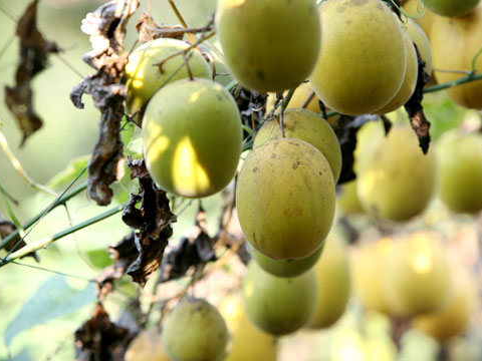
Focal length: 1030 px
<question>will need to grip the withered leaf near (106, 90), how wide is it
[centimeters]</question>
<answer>3.0 centimeters.</answer>
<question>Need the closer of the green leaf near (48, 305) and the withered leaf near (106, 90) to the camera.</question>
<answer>The withered leaf.</answer>
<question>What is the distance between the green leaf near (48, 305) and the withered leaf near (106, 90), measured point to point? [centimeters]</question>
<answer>31.4 centimeters.</answer>
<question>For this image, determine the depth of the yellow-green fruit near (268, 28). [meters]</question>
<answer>0.506 meters.</answer>
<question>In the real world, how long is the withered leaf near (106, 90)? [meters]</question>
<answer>0.117 meters.</answer>
